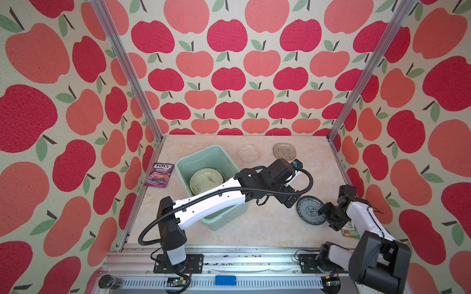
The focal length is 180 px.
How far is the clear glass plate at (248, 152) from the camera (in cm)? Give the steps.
Physical size ≈ 15.3 cm
Endpoints: (236, 152), (260, 152)
Size in the image = 260 - 236 = 24 px
Depth = focal length * physical size / size in the image = 180 * 15.3 / 24 = 114.8 cm
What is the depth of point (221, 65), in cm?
91.8
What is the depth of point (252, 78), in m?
0.973
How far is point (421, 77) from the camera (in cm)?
65.6
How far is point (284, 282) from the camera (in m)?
0.719
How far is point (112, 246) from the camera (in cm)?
80.8
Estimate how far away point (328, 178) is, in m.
1.030
